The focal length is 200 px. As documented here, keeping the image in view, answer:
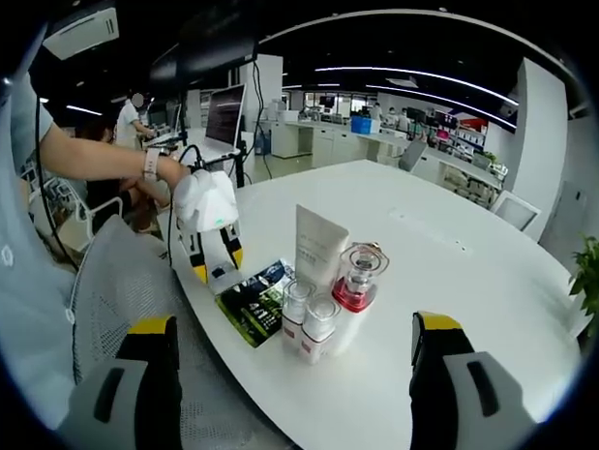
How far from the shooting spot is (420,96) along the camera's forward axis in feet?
12.979

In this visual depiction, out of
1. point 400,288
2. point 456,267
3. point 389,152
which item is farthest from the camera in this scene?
point 389,152

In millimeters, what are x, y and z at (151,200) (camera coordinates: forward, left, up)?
(1400, 1260, 211)

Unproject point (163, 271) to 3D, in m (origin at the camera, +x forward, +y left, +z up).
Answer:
(0.314, 0.256, -0.087)

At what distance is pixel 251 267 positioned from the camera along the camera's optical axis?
1.227 ft

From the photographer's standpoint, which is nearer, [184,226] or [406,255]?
[184,226]

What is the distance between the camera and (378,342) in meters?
0.247

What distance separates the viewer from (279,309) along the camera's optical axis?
0.296 m

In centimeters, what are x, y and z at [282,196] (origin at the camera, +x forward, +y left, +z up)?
(64.6, 5.5, 9.0)

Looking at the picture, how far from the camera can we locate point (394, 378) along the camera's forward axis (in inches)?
7.60

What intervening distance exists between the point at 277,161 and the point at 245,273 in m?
3.329

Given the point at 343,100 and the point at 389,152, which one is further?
the point at 343,100

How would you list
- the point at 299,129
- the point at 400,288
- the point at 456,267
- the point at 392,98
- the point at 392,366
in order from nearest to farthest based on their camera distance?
the point at 392,366, the point at 400,288, the point at 456,267, the point at 299,129, the point at 392,98

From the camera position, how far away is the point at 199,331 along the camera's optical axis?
0.848 ft

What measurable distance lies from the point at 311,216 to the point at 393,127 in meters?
5.235

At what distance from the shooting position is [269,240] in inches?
17.76

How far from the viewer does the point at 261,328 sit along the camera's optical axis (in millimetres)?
264

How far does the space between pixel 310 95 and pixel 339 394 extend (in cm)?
603.4

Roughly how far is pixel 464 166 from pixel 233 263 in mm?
2709

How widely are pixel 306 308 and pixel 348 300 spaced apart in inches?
1.58

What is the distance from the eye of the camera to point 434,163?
178.7 centimetres

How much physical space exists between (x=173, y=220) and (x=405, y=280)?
1.977ft
